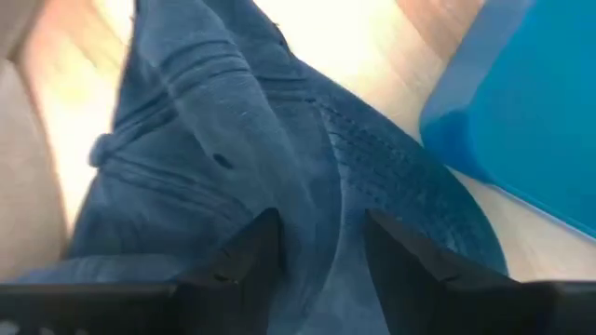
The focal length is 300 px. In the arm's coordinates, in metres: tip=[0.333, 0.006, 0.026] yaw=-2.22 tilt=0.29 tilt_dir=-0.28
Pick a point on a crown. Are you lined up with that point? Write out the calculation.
Crown: pixel (317, 228)
Going straight down, the gripper lands at: (325, 210)
Gap right in the picture ≈ -0.004 m
Gap up in the picture ≈ -0.007 m
Picture right, in the arm's axes = (cos(yaw), sin(yaw)) = (cos(-2.22), sin(-2.22)) = (-0.605, -0.797)
Picture up, in the arm's axes = (-sin(yaw), cos(yaw)) = (0.797, -0.605)
Move = gap right × picture right + gap up × picture up = -0.004 × (-0.605, -0.797) + (-0.007) × (0.797, -0.605) = (-0.003, 0.007) m
New position = tip + move = (0.333, 0.006) + (-0.003, 0.007) = (0.330, 0.013) m
Length of the move = √((-0.003)² + 0.007²) = 0.008 m
Lined up (within 0.02 m)? 0.008 < 0.02, so yes
